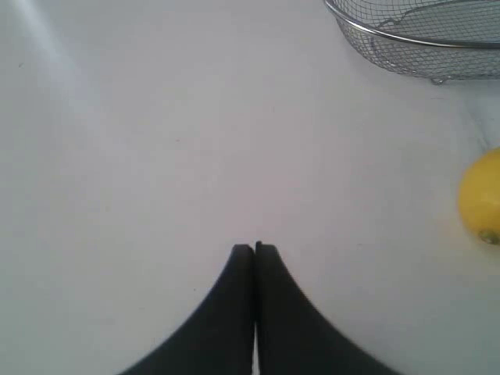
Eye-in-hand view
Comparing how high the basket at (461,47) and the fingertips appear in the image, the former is higher.
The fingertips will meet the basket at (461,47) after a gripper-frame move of 14.0 centimeters right, 5.8 centimeters up and 17.0 centimeters forward.
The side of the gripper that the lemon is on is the right.
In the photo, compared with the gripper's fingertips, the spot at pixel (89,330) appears lower.
